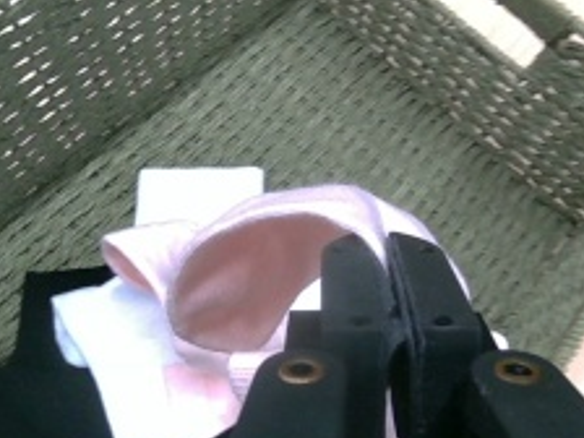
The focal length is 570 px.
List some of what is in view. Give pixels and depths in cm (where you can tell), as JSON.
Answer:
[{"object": "pale pink cloth", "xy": [272, 259]}, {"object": "white cloth", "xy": [194, 194], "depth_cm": 31.6}]

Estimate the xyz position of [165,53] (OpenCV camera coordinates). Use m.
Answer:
(-0.073, -0.096, 0.337)

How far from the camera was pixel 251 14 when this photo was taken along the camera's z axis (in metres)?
0.380

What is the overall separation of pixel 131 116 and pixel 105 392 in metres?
0.166

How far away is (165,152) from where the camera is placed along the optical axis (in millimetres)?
339

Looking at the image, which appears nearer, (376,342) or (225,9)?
(376,342)

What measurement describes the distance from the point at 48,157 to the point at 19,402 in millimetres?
131

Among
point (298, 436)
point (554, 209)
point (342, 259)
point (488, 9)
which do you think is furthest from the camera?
point (488, 9)

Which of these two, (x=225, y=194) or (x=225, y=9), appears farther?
(x=225, y=9)

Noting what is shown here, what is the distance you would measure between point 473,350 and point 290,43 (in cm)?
33.4

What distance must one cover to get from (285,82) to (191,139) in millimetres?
73

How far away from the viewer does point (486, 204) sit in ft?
1.140

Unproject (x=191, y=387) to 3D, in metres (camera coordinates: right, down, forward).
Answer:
(-0.045, 0.075, 0.252)

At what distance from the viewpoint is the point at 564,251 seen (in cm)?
32.9

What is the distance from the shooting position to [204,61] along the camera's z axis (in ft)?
1.205

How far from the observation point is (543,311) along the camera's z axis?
26.2 cm

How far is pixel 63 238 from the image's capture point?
312 mm

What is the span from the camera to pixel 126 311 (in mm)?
274
